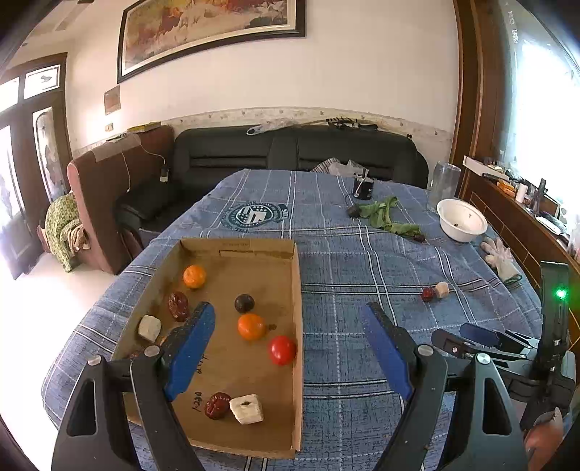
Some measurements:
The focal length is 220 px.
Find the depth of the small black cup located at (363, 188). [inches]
23.0 in.
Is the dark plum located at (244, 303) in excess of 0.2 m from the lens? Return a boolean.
True
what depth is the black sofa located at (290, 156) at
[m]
1.363 m.
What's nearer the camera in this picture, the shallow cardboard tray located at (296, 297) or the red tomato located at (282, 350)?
The red tomato.
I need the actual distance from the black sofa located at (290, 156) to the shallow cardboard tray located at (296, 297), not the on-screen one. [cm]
125.4 cm.
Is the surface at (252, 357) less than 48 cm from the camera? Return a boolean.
True
